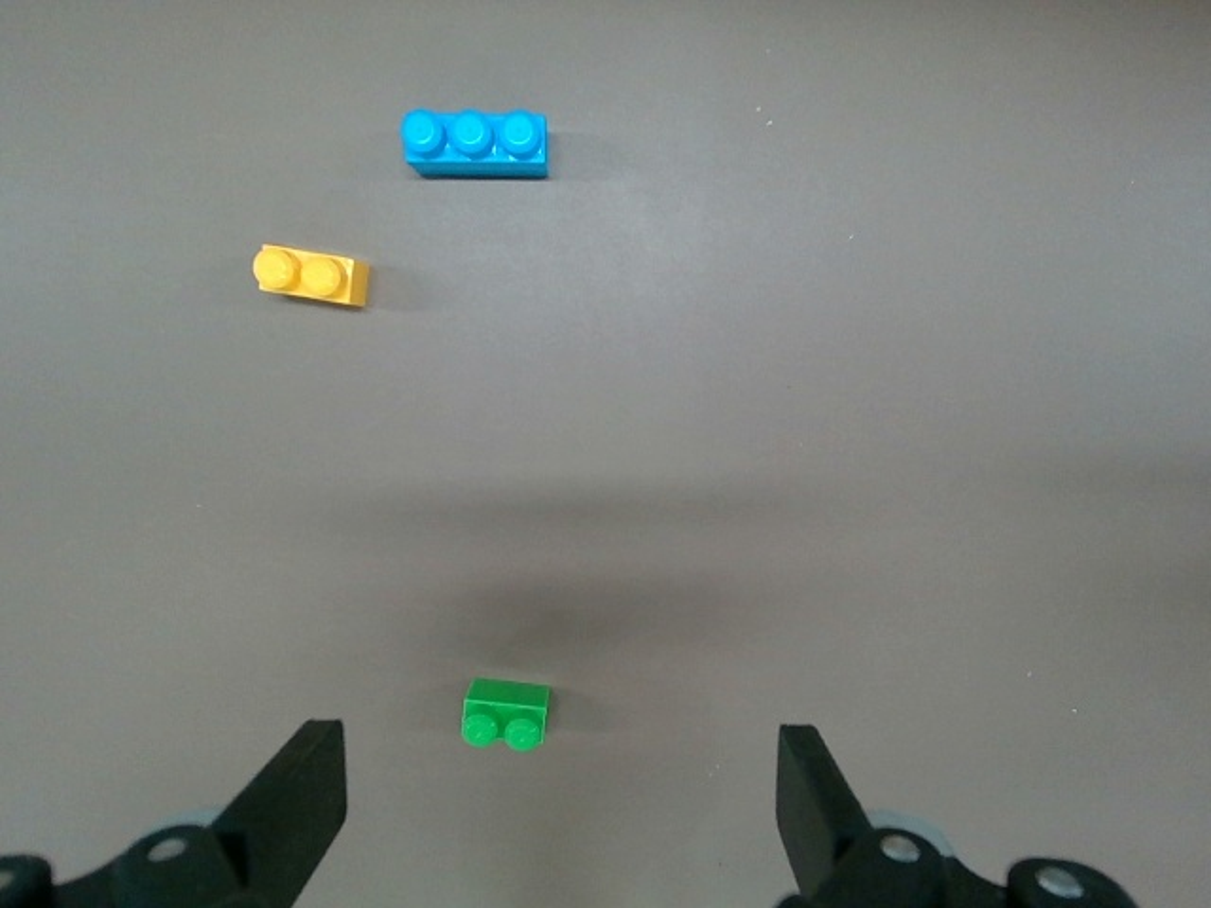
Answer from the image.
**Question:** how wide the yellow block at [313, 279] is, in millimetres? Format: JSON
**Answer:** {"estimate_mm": 33}

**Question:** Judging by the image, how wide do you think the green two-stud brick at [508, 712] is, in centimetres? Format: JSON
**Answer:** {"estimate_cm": 6.5}

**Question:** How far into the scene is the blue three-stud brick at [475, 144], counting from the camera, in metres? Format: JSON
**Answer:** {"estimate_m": 0.471}

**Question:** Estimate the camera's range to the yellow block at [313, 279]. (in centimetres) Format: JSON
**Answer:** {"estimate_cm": 48.7}

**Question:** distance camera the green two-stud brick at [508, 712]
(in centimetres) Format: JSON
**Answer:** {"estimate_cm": 56.0}

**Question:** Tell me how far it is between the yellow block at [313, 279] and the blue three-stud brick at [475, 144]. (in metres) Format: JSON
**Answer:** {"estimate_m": 0.140}

